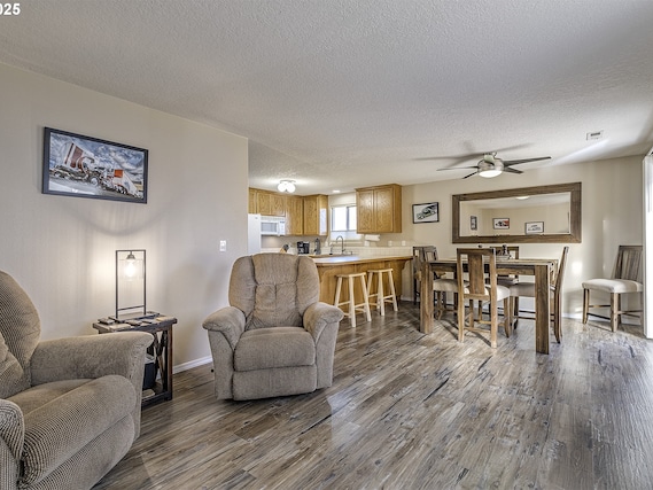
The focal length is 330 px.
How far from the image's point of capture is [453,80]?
2.28 meters

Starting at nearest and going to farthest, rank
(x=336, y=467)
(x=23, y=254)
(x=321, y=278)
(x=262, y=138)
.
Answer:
(x=336, y=467), (x=23, y=254), (x=262, y=138), (x=321, y=278)

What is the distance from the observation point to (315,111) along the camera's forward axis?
9.28 ft

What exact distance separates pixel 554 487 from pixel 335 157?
3759 millimetres

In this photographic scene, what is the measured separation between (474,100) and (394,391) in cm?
237

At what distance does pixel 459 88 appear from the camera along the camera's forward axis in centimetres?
240

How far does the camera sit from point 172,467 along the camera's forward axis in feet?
5.49

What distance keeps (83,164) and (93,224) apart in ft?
1.43

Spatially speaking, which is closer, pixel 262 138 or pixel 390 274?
pixel 262 138

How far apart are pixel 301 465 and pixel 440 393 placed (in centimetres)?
125

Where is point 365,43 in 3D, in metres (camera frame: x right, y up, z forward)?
(0.22, 1.14, 1.85)

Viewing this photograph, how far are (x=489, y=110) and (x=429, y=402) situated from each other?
242 cm

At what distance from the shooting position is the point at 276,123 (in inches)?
122

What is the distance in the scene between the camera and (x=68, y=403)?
137 cm

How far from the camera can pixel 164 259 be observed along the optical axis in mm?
2901

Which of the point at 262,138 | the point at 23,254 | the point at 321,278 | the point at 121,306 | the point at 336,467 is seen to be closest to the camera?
the point at 336,467

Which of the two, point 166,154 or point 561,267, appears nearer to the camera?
point 166,154

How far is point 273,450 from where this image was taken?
179 cm

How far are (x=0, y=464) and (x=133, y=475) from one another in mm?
655

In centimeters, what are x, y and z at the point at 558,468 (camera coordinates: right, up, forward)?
(115, -110, 159)

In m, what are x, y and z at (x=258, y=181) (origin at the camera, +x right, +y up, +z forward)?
(-1.23, 1.15, 6.01)

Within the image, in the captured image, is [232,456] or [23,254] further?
[23,254]

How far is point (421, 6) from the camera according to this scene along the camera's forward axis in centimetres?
155
